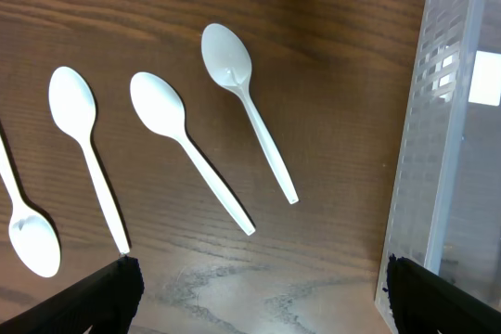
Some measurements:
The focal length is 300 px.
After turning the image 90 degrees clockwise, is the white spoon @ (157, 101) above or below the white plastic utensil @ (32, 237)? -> below
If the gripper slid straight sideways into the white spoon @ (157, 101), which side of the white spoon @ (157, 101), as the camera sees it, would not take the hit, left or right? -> left
